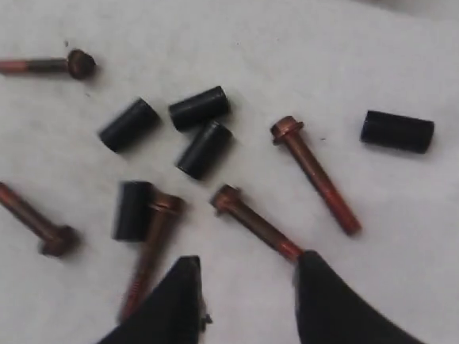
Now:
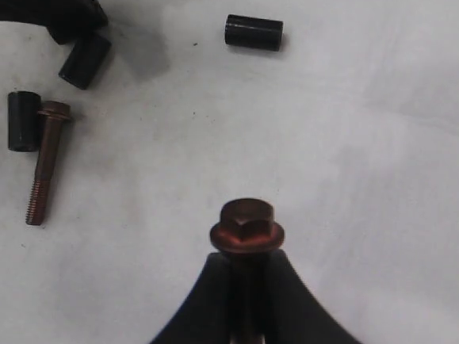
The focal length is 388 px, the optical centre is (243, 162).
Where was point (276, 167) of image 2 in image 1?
[418, 297]
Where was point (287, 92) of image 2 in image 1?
[434, 203]
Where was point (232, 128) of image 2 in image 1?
[363, 241]
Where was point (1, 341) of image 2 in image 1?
out of view
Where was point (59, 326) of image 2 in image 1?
out of view
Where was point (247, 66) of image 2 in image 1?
[385, 168]
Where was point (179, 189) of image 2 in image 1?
hidden
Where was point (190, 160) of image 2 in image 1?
hidden
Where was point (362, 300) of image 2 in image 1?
out of view
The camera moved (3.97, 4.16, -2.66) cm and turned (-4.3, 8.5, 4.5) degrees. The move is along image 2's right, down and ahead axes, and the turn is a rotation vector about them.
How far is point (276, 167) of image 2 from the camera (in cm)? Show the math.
In image 1: (418, 297)
Lens distortion: small
Corrected for the turn = (418, 297) rotated by (4.3, -8.5, -4.5) degrees = (358, 248)
Disparity in x = 358 - 276 = 82 px
Pixels from centre = 358 - 243 = 115 px
Depth = (focal length * move right - pixels from centre * move ahead) / disparity = (388 * 3.97 - 115 * (-2.66)) / 82 = (1540.36 - (-305.9)) / 82 = 1846.26 / 82 = 22.5 cm
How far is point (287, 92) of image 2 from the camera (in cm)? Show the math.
In image 1: (434, 203)
Lens distortion: small
Corrected for the turn = (434, 203) rotated by (4.3, -8.5, -4.5) degrees = (368, 160)
Disparity in x = 368 - 287 = 81 px
Pixels from centre = 368 - 243 = 125 px
Depth = (focal length * move right - pixels from centre * move ahead) / disparity = (388 * 3.97 - 125 * (-2.66)) / 81 = (1540.36 - (-332.5)) / 81 = 1872.86 / 81 = 23.1 cm
